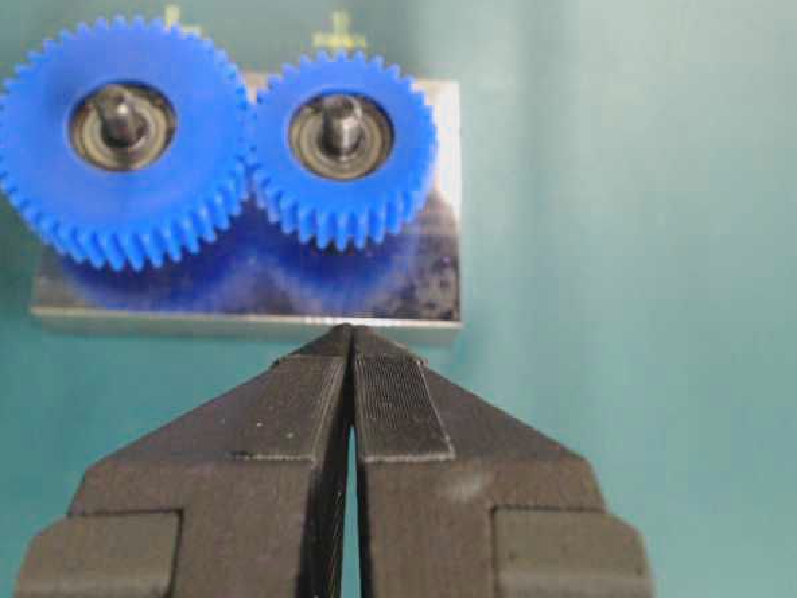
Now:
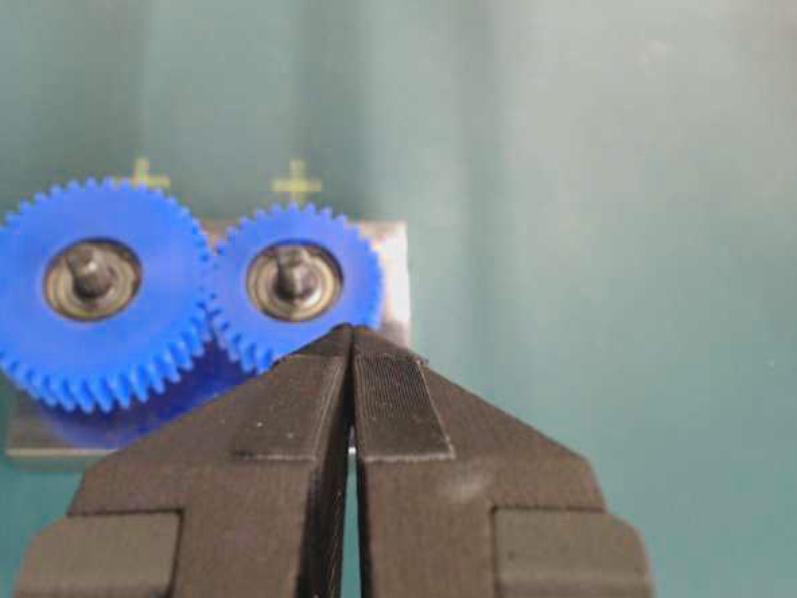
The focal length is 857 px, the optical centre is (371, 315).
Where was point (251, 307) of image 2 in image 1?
[294, 162]
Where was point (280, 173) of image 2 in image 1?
[321, 25]
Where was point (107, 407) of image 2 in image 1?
[138, 266]
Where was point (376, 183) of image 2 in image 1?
[426, 41]
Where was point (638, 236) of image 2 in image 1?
[710, 109]
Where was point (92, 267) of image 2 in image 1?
[121, 112]
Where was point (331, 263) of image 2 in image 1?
[381, 118]
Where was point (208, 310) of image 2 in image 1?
[247, 164]
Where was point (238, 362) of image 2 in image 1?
[279, 224]
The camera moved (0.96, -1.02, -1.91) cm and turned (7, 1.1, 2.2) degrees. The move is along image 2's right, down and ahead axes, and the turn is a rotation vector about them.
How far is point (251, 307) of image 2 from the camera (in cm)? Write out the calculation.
Match in image 1: (294, 162)
Lens distortion: small
Corrected for the turn = (294, 162) rotated by (-7, -1.1, -2.2) degrees = (275, 271)
Parallax in y = 271 − 307 = -36 px
Pixels from centre = 271 − 315 = -44 px
Depth = (focal length × move down − pixels from centre × move ahead) / parallax = (857 × (-1.02) − (-44) × (-1.91)) / (-36) = (-874.14 − 84.04) / (-36) = -958.18 / (-36) = 26.6 cm
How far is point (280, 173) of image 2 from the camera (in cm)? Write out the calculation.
Match in image 1: (321, 25)
Lens distortion: small
Corrected for the turn = (321, 25) rotated by (-7, -1.1, -2.2) degrees = (298, 140)
Parallax in y = 140 − 173 = -33 px
Pixels from centre = 140 − 315 = -175 px
Depth = (focal length × move down − pixels from centre × move ahead) / parallax = (857 × (-1.02) − (-175) × (-1.91)) / (-33) = (-874.14 − 334.25) / (-33) = -1208.39 / (-33) = 36.6 cm
